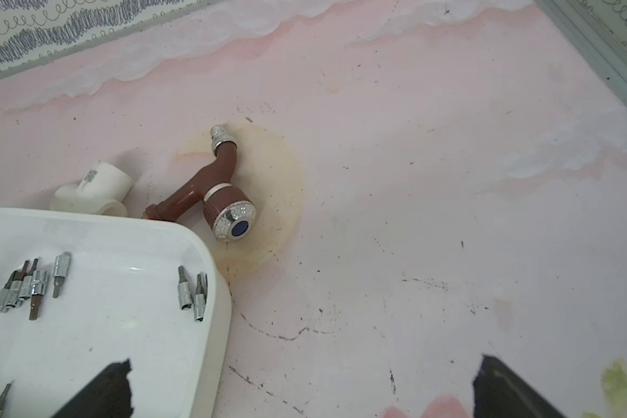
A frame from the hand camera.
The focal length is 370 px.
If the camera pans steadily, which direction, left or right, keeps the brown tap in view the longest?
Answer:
Left.
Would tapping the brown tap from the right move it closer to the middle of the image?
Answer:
No.
